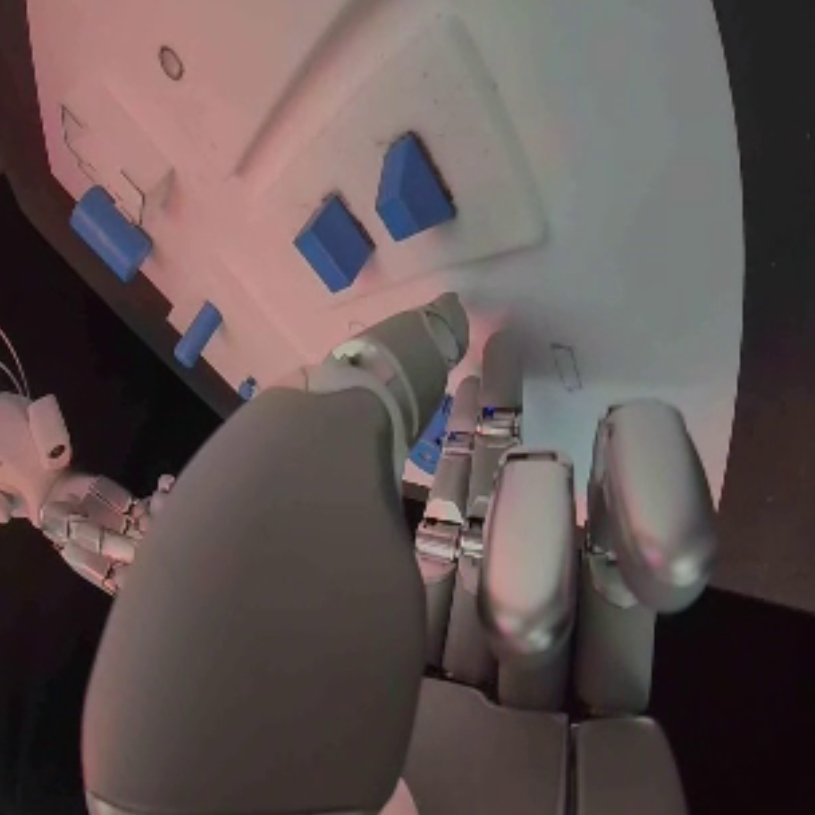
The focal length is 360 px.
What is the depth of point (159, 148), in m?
0.14
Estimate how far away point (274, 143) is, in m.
0.11
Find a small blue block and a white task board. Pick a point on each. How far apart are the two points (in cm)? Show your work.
Small blue block: pixel (408, 199), depth ≈ 8.0 cm
White task board: pixel (556, 111), depth ≈ 5.9 cm
Offset across the image ≈ 3.3 cm
Depth offset = 8.0 − 5.9 = 2.1 cm
Total distance = √(offset across the image² + depth offset²) = √(3.3² + 2.1²) = 3.9 cm
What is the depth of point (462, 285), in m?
0.12
